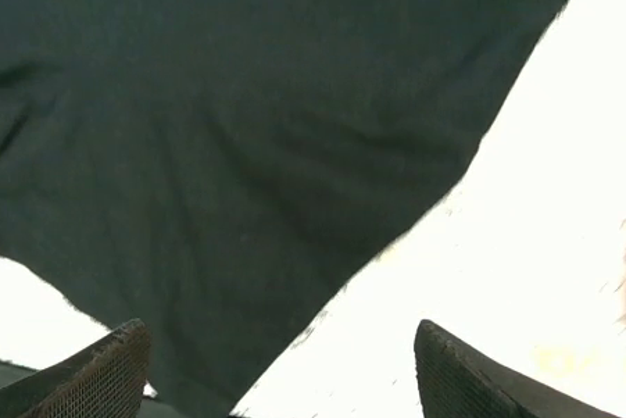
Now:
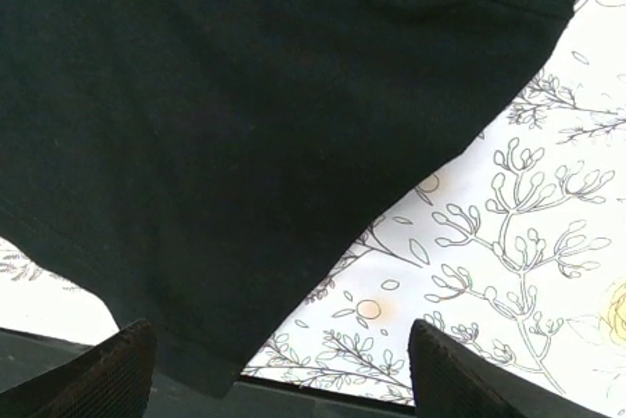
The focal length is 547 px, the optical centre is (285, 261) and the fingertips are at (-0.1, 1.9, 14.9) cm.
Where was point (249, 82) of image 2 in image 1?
[261, 177]
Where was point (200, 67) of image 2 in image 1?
[227, 164]
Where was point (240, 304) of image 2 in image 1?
[238, 347]
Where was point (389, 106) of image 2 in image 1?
[357, 197]
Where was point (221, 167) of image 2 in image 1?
[234, 237]
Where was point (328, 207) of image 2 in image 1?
[311, 270]
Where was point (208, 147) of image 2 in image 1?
[227, 222]
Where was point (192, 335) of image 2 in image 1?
[196, 373]
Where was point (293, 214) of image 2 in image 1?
[285, 274]
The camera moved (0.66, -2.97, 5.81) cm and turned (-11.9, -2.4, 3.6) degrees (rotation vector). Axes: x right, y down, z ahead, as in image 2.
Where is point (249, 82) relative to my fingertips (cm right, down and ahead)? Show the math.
In image 1: (261, 177)
Lens distortion: small
Without the rotation = (261, 177) rotated by (11.9, 2.4, -3.6) degrees = (274, 56)
Disparity in y = 56 − 82 = -26 px
Pixels from centre = 56 − 261 = -205 px
Depth = (focal length × move down − pixels from centre × move ahead) ÷ disparity = (547 × (-2.97) − (-205) × 5.81) ÷ (-26) = (-1624.59 − (-1191.05)) ÷ (-26) = -433.54 ÷ (-26) = 16.7 cm
Right of the camera = (x − centre x) × depth ÷ focal length = (249 − 285) × 16.7 ÷ 547 = -1.1 cm
Down from the camera = (y − centre y) × depth ÷ focal length = (82 − 261) × 16.7 ÷ 547 = -5.5 cm
Offset = (right, down, depth) − fingertips = (-1.1, -5.5, 16.7) − (-0.1, 1.9, 14.9) = (-1.0, -7.4, 1.8) cm
If I closed now, would that point be between the fingertips? no
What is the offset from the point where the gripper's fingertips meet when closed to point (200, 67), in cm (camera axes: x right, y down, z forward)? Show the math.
In image 1: (227, 164)
Lens distortion: small
Without the rotation = (227, 164) rotated by (11.9, 2.4, -3.6) degrees = (237, 45)
Disparity in x = 237 − 200 = 37 px
Pixels from centre = 237 − 285 = -48 px
Depth = (focal length × move right − pixels from centre × move ahead) ÷ disparity = (547 × 0.66 − (-48) × 5.81) ÷ 37 = (361.02 − (-278.88)) ÷ 37 = 639.9 ÷ 37 = 17.3 cm
Right of the camera = (x − centre x) × depth ÷ focal length = (200 − 285) × 17.3 ÷ 547 = -2.7 cm
Down from the camera = (y − centre y) × depth ÷ focal length = (67 − 261) × 17.3 ÷ 547 = -6.1 cm
Offset = (right, down, depth) − fingertips = (-2.7, -6.1, 17.3) − (-0.1, 1.9, 14.9) = (-2.6, -8.0, 2.4) cm
If I closed now, would that point be between the fingertips? no
